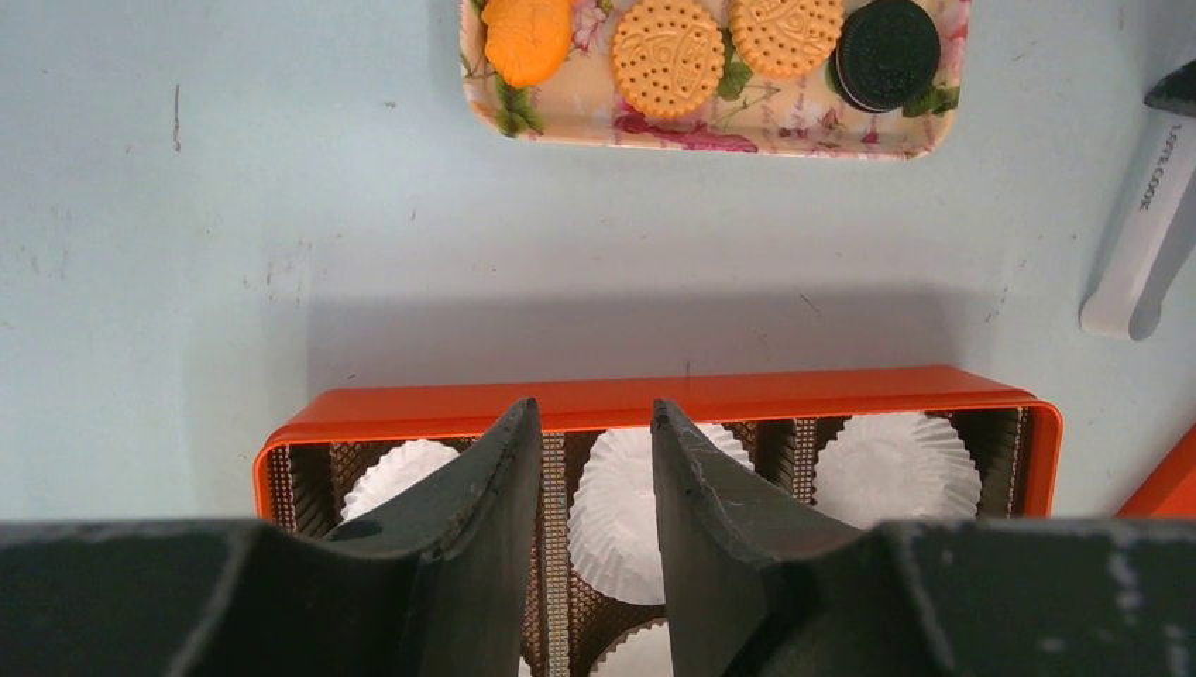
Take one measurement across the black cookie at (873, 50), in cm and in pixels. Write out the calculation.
Actual span ≈ 4.5 cm
Edges: (840, 39), (935, 72)
Apparent span = √((935 − 840)² + (72 − 39)²) = 101 px
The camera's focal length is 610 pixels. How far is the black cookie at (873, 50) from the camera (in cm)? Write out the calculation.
Distance = focal length × actual span / apparent span = 610 × 4.5 / 101 = 27.2 cm
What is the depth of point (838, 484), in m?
0.299
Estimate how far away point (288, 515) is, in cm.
23.1
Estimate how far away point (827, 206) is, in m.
0.281
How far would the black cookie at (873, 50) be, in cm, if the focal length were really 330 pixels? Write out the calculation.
Distance = focal length × actual span / apparent span = 330 × 4.5 / 101 = 14.7 cm
